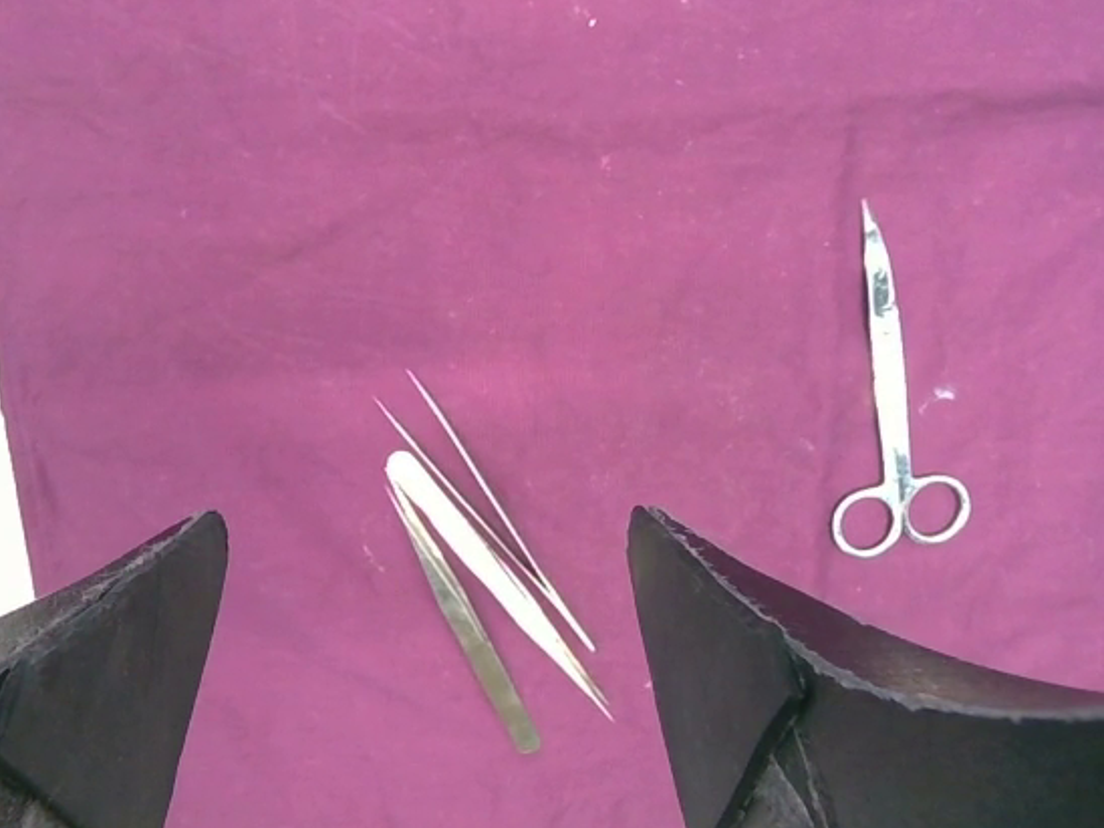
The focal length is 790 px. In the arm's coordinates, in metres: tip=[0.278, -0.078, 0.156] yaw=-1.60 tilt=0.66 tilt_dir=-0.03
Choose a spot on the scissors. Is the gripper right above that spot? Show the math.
Scissors: at (895, 492)
Spot straight below the gripper: (443, 386)
Offset right in the image ≈ 0.173 m
Offset up in the image ≈ -0.041 m
Image right, in the arm's axes = (cos(yaw), sin(yaw)) = (cos(-1.60), sin(-1.60)) = (-0.029, -1.000)
Image up, in the arm's axes = (-sin(yaw), cos(yaw)) = (1.000, -0.029)
Move = offset right × image right + offset up × image up = 0.173 × (-0.029, -1.000) + (-0.041) × (1.000, -0.029) = (-0.046, -0.172) m
New position = tip + move = (0.278, -0.078) + (-0.046, -0.172) = (0.232, -0.250) m
Distance to move = √((-0.046)² + (-0.172)²) = 0.178 m
Lined up (within 0.02 m)? 0.178 ≥ 0.02, so no
